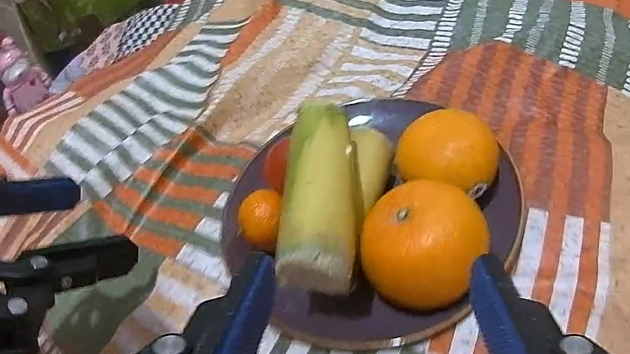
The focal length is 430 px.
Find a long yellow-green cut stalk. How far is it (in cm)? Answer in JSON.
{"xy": [314, 258], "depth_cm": 17.8}
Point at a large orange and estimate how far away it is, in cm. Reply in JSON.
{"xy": [425, 231], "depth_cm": 19.2}
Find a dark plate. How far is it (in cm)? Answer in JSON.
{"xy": [360, 321], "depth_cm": 21.6}
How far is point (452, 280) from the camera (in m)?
0.19
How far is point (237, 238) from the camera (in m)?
0.26
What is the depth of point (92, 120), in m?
0.36
